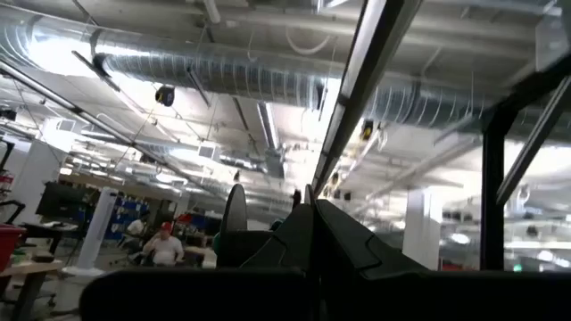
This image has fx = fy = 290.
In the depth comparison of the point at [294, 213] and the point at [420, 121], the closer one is the point at [294, 213].
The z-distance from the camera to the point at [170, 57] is 2.6 m.
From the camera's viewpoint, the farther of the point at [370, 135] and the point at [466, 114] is the point at [370, 135].
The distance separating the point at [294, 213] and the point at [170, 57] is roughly 2.9 m.
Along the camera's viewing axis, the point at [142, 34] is 2.6 m out.
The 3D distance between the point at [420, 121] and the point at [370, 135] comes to 0.9 m.
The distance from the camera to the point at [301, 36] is 2.4 m.
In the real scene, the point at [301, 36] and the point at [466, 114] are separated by 1.6 m, point to point.
